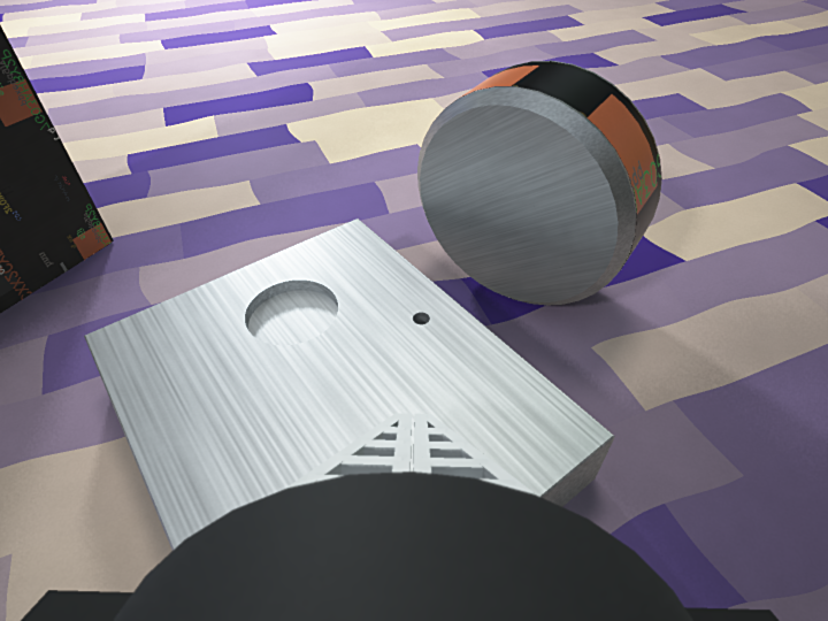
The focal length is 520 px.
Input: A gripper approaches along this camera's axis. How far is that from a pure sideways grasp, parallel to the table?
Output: 45 deg
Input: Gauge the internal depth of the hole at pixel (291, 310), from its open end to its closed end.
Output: 5 millimetres
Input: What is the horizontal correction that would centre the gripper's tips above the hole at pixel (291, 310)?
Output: 71 millimetres
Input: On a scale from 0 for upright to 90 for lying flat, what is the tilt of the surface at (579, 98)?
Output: 72 deg
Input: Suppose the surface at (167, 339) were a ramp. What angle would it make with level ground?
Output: 0 deg
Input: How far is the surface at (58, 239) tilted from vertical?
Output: 0 deg
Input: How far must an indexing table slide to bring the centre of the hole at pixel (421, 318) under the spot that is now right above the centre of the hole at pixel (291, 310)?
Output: 44 millimetres
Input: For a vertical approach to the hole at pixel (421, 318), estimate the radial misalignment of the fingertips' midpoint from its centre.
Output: 53 millimetres
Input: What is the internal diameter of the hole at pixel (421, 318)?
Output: 6 millimetres
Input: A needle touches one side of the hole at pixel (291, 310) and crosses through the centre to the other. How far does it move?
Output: 32 millimetres
